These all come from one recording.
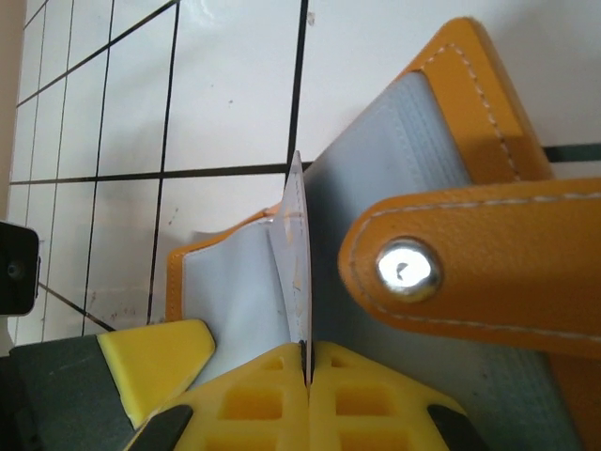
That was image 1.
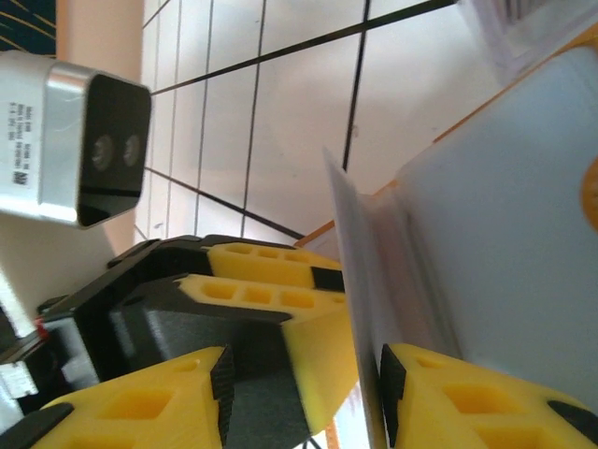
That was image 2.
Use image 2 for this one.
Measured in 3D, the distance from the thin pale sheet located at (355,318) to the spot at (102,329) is 0.068 metres.
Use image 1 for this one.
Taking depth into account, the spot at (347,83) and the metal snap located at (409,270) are 0.089 metres apart.
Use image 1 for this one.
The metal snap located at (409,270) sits 0.056 metres from the camera.
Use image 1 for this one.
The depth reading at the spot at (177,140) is 0.198 metres.
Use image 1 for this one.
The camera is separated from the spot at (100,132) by 0.276 metres.
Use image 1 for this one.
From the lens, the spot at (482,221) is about 0.050 metres away.
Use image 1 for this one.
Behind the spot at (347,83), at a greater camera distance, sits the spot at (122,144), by 0.121 metres.
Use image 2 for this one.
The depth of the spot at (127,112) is 0.116 metres.
